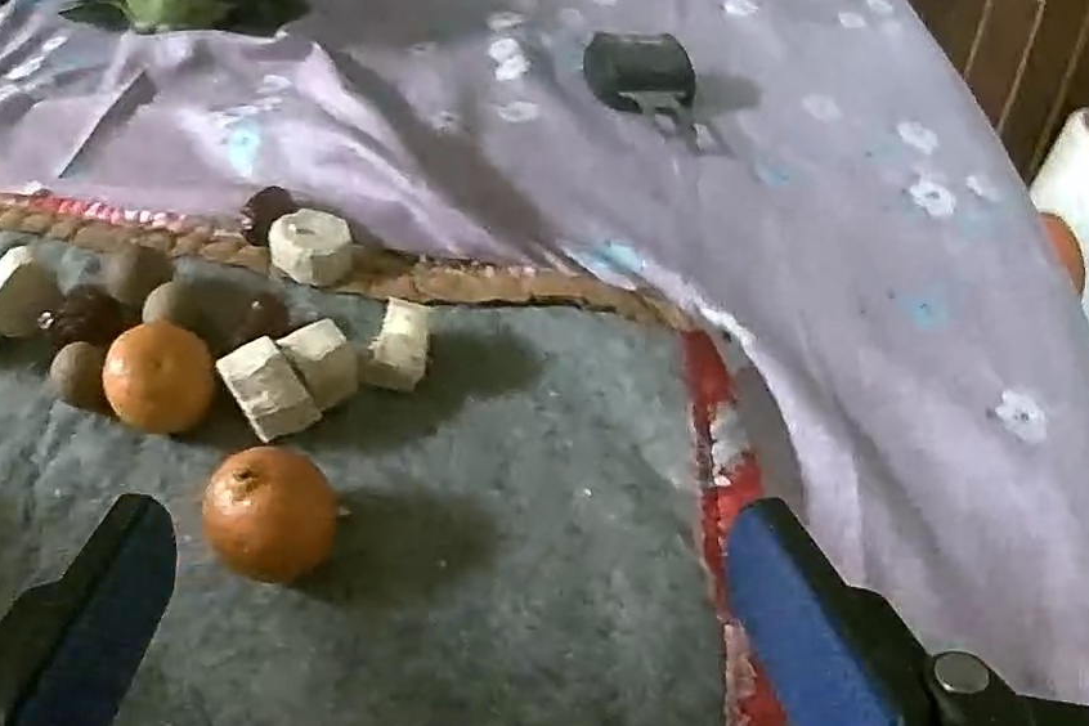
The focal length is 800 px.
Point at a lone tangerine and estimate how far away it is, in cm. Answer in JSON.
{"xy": [268, 511], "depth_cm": 18.0}
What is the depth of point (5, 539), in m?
0.20
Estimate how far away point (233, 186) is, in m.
0.32
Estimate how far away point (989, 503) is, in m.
0.20
